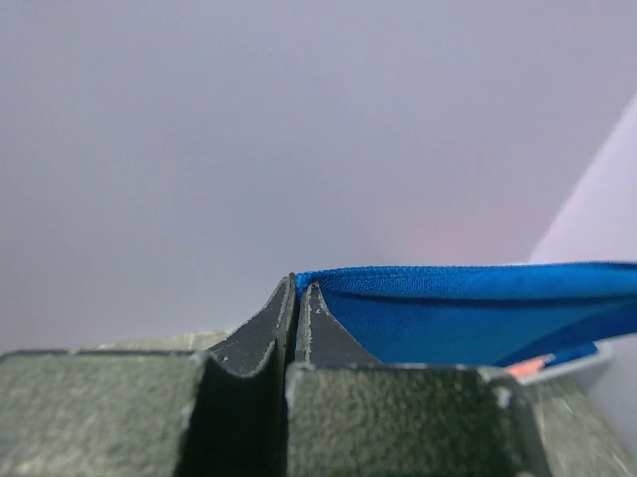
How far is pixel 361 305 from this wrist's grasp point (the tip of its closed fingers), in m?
0.029

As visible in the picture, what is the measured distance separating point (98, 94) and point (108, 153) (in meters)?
0.078

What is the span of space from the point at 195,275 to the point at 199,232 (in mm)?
100

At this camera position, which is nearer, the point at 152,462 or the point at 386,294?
the point at 152,462

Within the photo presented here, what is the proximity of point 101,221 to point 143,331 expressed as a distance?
27.0 cm

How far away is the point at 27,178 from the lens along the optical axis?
0.504 metres

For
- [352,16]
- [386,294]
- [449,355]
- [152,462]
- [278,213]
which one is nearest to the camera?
[152,462]

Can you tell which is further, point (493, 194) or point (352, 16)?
point (493, 194)

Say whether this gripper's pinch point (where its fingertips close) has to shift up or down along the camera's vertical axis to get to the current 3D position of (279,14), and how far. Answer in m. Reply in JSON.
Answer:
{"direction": "up", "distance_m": 0.288}

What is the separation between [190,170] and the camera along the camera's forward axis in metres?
0.559

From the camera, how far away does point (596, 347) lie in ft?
2.465

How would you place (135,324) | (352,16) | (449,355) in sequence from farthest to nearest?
(135,324) → (352,16) → (449,355)

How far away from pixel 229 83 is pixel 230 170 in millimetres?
126

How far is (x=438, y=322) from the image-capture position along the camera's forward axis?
0.178 meters

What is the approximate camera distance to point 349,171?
636 millimetres

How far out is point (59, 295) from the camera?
63.9 cm

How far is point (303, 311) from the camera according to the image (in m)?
0.108

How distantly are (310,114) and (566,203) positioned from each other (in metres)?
0.615

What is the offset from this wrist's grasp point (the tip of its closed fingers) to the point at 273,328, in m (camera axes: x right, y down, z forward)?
(-0.005, 0.004, -0.055)

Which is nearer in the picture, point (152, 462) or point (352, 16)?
point (152, 462)

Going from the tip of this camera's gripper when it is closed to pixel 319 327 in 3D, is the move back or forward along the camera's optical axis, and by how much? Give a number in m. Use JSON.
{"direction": "back", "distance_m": 0.054}

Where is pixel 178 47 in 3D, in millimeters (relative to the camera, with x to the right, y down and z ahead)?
(-163, -228, 454)

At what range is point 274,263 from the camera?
0.726 metres

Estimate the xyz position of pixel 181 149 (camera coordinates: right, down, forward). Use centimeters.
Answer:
(-18.7, -12.6, 53.6)

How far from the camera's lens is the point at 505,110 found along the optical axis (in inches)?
25.27

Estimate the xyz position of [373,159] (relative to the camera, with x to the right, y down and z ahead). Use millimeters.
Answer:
(92, -133, 634)

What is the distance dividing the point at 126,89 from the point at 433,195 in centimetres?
52.4
